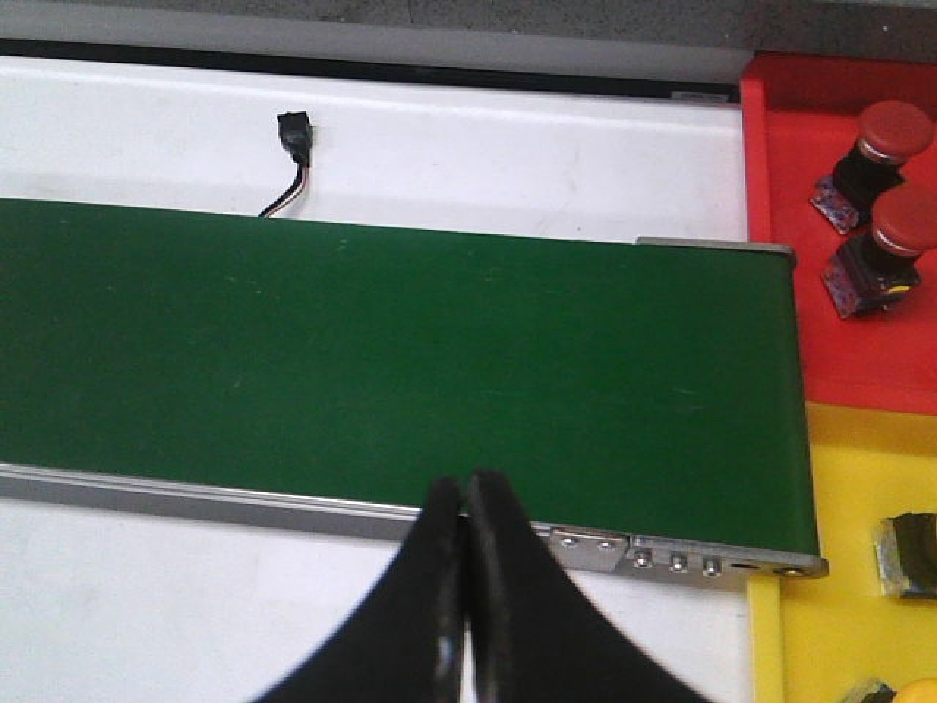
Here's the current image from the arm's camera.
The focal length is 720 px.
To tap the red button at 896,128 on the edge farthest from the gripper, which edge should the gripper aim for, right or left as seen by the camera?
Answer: Right
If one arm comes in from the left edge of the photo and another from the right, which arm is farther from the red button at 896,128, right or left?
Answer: Left
